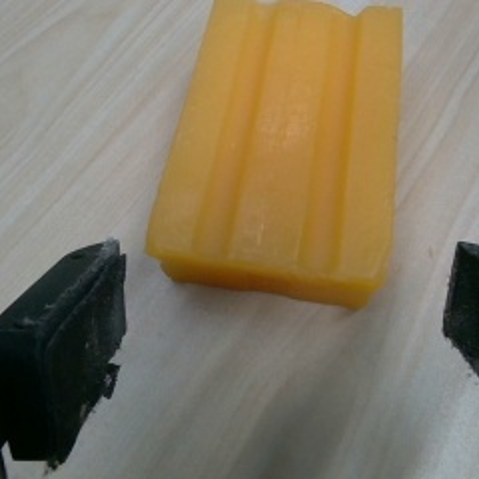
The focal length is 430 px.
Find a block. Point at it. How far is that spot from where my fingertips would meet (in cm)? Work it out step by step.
Where the fingertips would meet: at (284, 268), depth ≈ 11.4 cm
Block: at (284, 150), depth ≈ 13.6 cm
Ahead = object depth - fingertip depth = 13.6 - 11.4 = 2.2 cm
Right of the fingertips ≈ 0.2 cm
Down from the fingertips ≈ -3.5 cm
Distance = sqrt(ahead^2 + right^2 + down^2) = sqrt(2.2^2 + 0.2^2 + (-3.5)^2) = 4.1 cm
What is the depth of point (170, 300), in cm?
15.2
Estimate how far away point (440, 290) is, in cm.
14.7
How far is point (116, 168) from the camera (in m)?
0.174
